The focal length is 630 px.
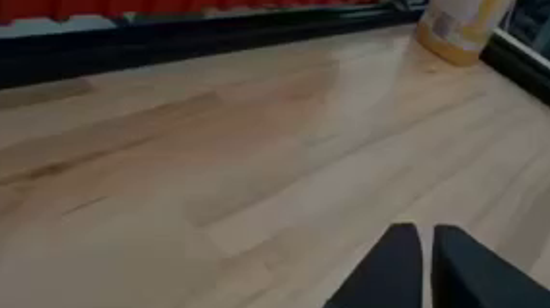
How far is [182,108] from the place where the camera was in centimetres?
41.1

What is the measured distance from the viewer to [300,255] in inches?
13.34

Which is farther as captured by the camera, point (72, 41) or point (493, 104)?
point (493, 104)

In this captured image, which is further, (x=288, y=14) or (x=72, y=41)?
(x=288, y=14)

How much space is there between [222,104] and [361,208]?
0.392 feet

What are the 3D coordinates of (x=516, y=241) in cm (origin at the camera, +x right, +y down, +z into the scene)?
(17.3, 6.3, 42.8)

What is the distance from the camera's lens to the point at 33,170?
0.32m

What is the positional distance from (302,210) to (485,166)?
0.21m

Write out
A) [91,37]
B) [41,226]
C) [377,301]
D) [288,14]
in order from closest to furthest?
1. [377,301]
2. [41,226]
3. [91,37]
4. [288,14]

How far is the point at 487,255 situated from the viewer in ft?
0.29

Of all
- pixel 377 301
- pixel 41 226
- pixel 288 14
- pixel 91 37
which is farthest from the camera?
pixel 288 14

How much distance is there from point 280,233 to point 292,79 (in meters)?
0.19

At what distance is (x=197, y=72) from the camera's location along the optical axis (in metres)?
0.46

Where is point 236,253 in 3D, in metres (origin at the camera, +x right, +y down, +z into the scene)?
(-0.018, 0.050, 0.323)

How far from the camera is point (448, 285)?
0.290 ft

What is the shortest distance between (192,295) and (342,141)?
0.640 ft

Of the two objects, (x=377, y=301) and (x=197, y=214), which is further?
(x=197, y=214)

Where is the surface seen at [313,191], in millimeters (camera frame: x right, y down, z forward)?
(25, 23, 389)

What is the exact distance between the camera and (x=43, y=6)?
0.35 metres

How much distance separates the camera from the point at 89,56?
0.41 m

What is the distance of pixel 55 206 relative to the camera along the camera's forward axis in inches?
12.14

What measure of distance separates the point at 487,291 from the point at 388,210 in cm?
33.0

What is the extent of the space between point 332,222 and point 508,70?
448 mm
